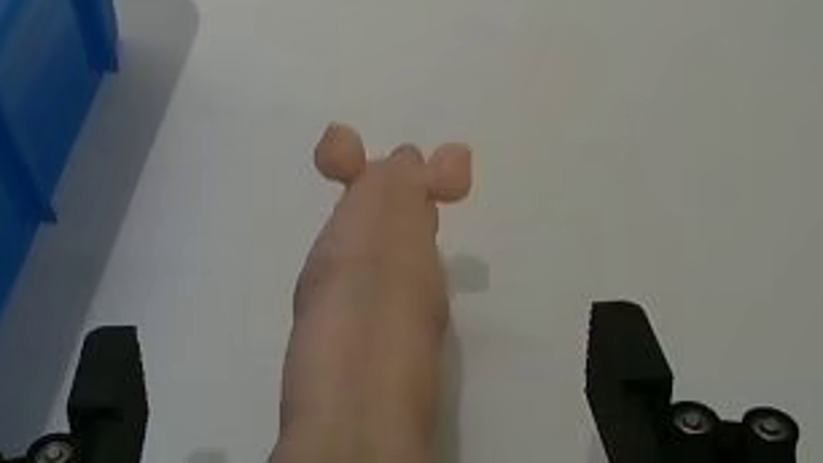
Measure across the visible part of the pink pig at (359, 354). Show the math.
Real span ≈ 2.6 cm
Edge pixels: (288, 348), (441, 361)
Span in pixels = √((441 - 288)² + (361 - 348)²) = 154 px
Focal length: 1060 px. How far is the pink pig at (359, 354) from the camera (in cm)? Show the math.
Distance = focal length × real span / span in pixels = 1060 × 2.6 / 154 = 17.9 cm
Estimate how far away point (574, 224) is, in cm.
25.0
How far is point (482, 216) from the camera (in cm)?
25.2
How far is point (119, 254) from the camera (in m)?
0.244
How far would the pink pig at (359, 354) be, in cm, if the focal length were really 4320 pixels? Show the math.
Distance = focal length × real span / span in pixels = 4320 × 2.6 / 154 = 72.9 cm
